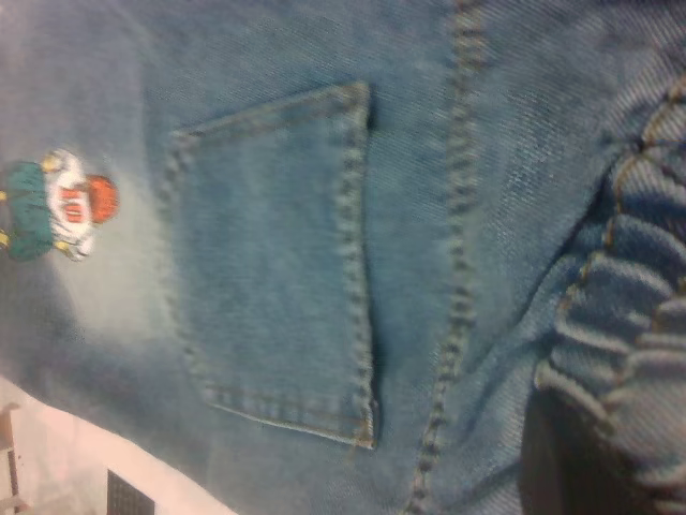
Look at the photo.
Q1. Need the farther of the spot at (93,342) and the spot at (327,281) from the camera.
A1. spot at (93,342)

Q2. Can you estimate how far the spot at (161,287) is from the spot at (154,171)? Give it in millimetres. A rough figure will do. Leave out the unit.
A2. 53

Q3. What's the straight distance from the spot at (86,148) over to the spot at (205,296)? Give it in millimetres. A rough figure will do. Leave out the unit.
A3. 109

